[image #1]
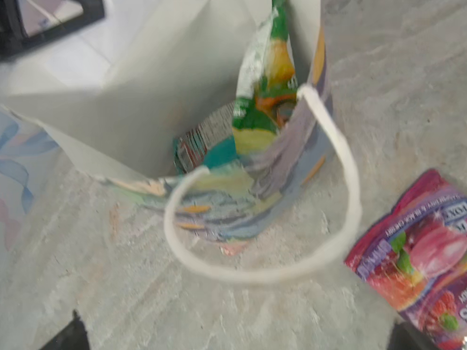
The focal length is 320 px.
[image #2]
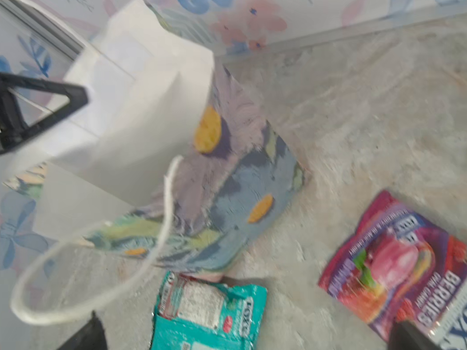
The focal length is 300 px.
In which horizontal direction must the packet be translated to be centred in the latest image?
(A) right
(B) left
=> B
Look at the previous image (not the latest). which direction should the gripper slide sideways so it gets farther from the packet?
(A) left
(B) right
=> A
